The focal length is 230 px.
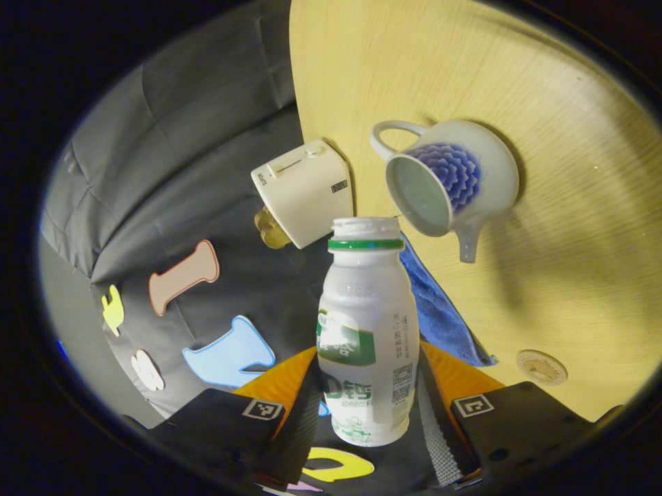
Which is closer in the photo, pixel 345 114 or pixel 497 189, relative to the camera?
pixel 497 189

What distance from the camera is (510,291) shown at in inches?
6.66

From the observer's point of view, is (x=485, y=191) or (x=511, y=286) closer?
(x=485, y=191)

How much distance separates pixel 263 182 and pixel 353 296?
0.332 m

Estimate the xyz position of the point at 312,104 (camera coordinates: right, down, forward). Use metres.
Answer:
(-0.048, -0.305, 0.331)

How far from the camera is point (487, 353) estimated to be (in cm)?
27.3

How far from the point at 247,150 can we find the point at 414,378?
61.3 centimetres

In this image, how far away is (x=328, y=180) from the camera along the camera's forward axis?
1.217 feet

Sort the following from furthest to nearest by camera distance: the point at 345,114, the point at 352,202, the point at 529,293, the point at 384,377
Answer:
the point at 352,202, the point at 345,114, the point at 529,293, the point at 384,377

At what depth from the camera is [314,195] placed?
0.382 metres

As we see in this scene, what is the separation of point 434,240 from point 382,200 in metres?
0.121

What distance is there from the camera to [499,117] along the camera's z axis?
8.5cm

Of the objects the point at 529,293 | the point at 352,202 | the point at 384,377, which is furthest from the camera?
the point at 352,202

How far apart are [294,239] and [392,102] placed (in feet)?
1.201

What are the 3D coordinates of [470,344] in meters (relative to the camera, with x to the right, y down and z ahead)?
(0.227, 0.185, 0.280)

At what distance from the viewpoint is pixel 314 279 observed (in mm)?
537

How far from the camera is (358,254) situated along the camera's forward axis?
0.313 ft

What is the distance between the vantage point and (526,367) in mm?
176

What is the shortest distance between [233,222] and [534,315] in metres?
0.665

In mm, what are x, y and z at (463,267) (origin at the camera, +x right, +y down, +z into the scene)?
(164, 28, 238)

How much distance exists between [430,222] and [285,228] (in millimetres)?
337

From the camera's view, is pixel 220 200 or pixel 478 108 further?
pixel 220 200

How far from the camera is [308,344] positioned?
48.5cm
